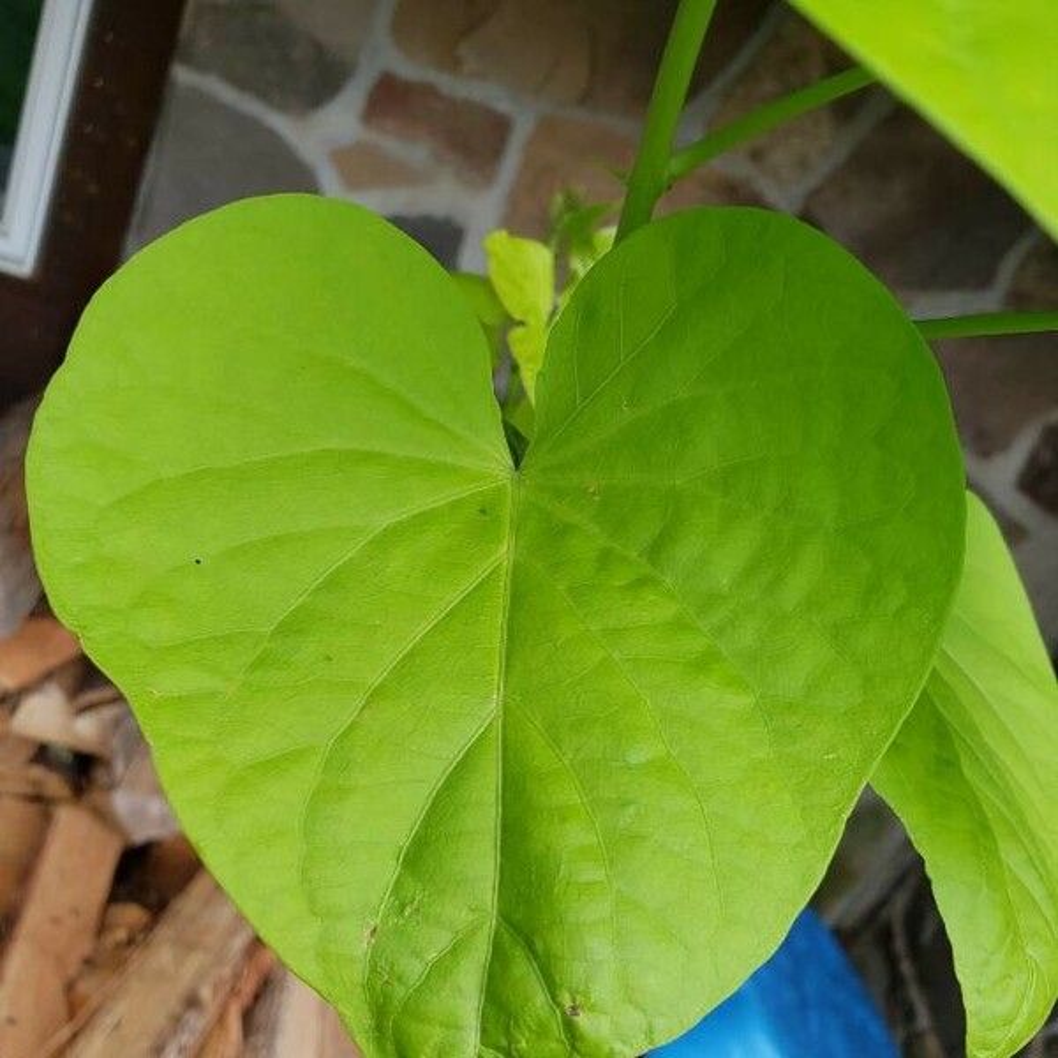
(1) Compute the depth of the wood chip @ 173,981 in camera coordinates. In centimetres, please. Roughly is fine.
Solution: 108
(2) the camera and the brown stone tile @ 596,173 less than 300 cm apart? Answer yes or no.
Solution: Yes.
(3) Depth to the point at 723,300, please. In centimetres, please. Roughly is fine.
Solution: 77
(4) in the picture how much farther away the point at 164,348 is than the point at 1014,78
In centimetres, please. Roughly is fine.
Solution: 19
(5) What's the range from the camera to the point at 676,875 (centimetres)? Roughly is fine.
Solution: 74
